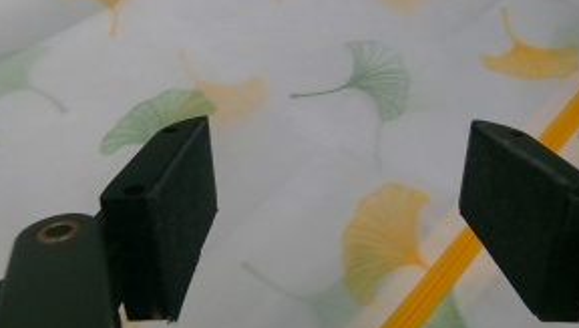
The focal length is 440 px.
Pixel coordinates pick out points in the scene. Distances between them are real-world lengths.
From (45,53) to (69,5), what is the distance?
0.137ft

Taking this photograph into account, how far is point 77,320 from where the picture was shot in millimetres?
58

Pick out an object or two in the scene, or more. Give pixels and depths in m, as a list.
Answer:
- fabric (286, 101): 0.219 m

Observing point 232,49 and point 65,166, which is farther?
point 232,49

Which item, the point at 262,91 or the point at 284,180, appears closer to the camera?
the point at 284,180

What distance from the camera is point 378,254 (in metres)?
0.174

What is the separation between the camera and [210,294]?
16.7 centimetres

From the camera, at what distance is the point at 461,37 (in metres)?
0.245

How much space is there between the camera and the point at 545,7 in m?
0.260

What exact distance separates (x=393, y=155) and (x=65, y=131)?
0.157 meters

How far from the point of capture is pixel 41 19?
26.2 centimetres

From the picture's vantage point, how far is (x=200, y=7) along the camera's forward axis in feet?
0.870

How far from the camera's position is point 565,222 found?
7.3 cm

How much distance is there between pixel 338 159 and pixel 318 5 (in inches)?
4.52

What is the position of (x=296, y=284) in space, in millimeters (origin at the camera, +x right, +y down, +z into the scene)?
(3, 46, 168)

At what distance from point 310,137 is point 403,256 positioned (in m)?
0.069

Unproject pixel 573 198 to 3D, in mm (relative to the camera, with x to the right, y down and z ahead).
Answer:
(49, 6, 72)

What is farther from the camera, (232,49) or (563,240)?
(232,49)
